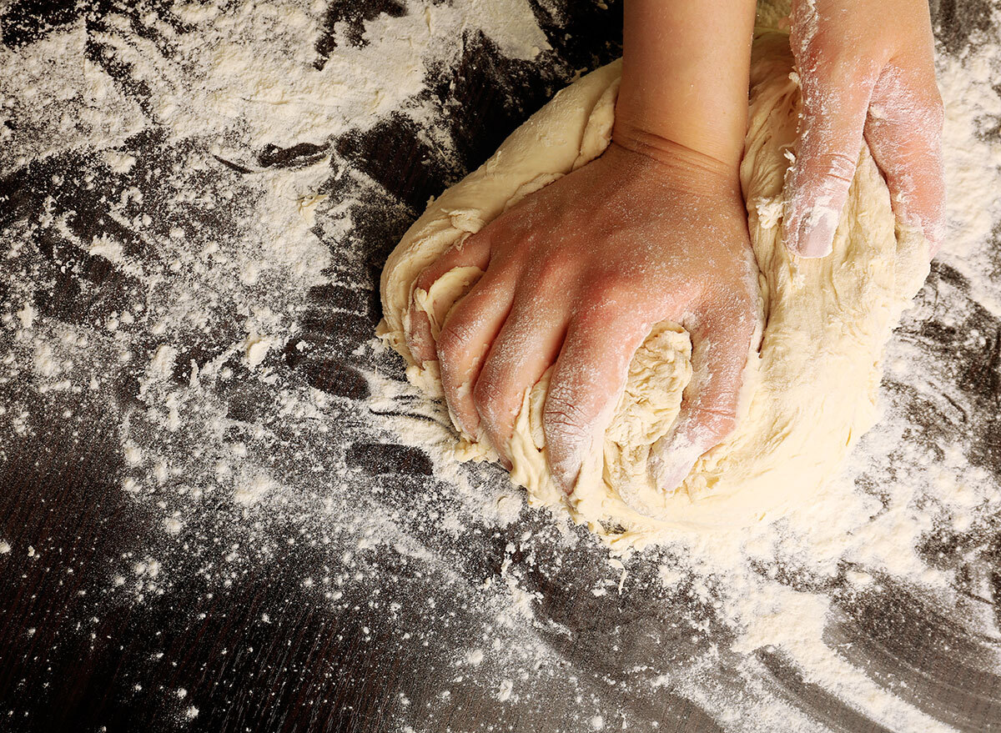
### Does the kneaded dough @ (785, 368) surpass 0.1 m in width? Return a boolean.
true

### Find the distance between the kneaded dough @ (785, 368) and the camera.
About 322 mm.

